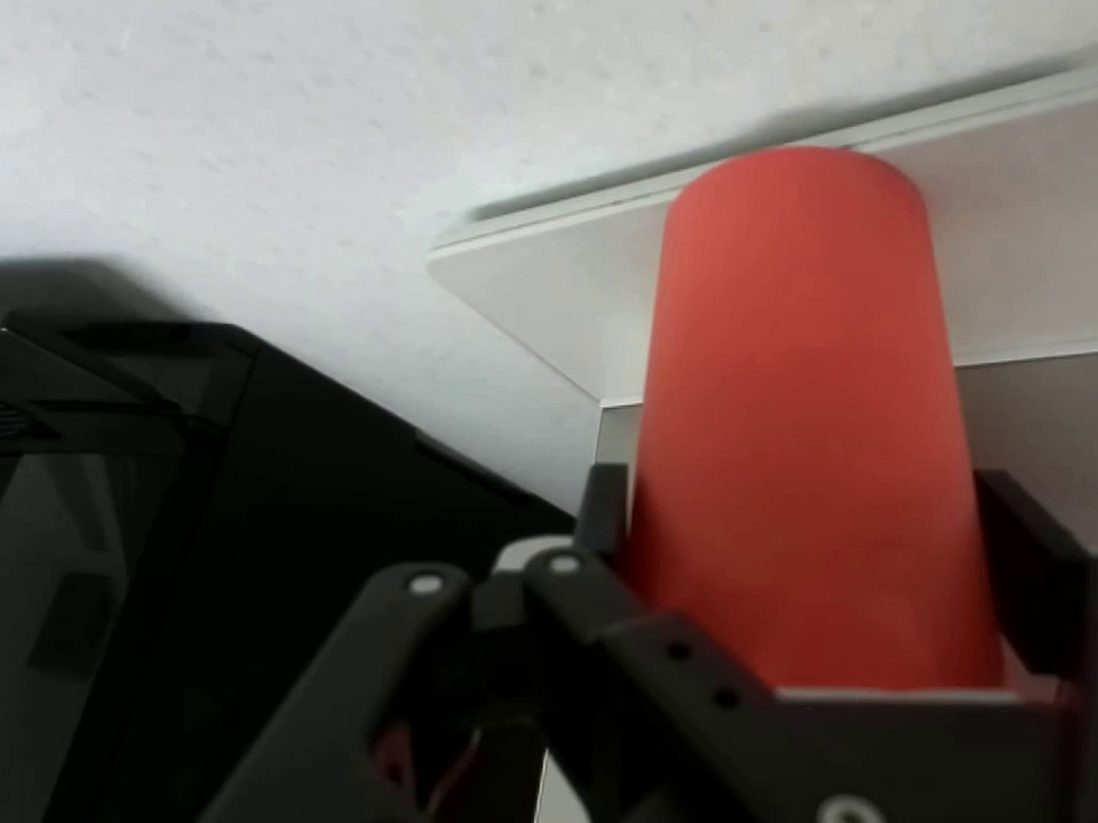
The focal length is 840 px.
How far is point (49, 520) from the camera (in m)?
0.314
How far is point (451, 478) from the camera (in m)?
0.432
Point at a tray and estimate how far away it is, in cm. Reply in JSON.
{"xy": [1053, 217], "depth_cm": 18.2}
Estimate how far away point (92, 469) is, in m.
0.325
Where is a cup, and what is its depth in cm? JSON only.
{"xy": [802, 377], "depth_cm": 15.0}
